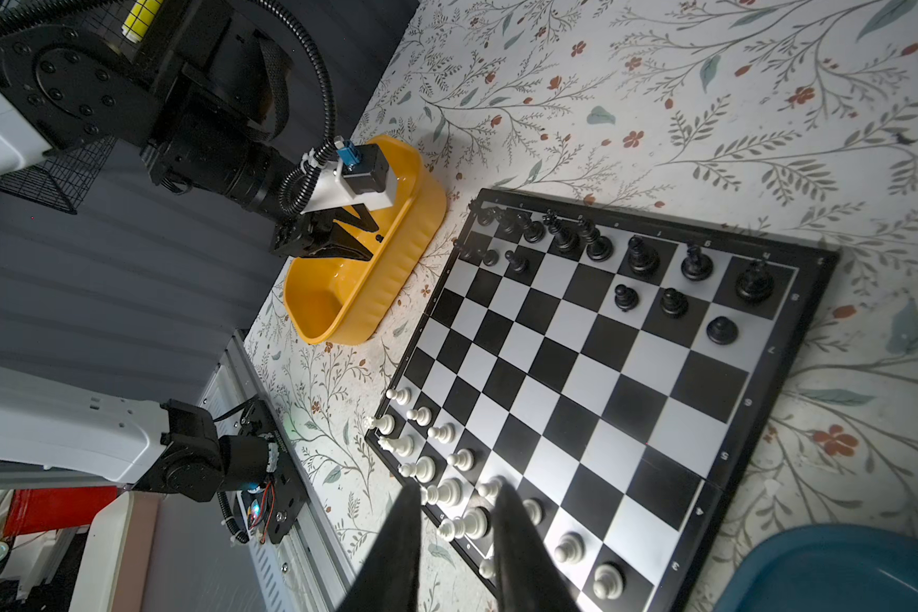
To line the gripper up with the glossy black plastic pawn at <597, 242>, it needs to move 10.9 centimetres to the right.
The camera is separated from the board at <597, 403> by 25.0 centimetres.
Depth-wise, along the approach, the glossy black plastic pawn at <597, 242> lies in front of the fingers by 19.7 centimetres.
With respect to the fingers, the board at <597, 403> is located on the right.
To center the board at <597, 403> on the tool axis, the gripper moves 10.0 centimetres to the right and 8.5 centimetres down.
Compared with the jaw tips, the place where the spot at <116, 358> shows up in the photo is higher.
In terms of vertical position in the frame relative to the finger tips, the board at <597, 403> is further up.
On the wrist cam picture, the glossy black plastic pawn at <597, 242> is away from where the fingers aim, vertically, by 0.4 centimetres up.
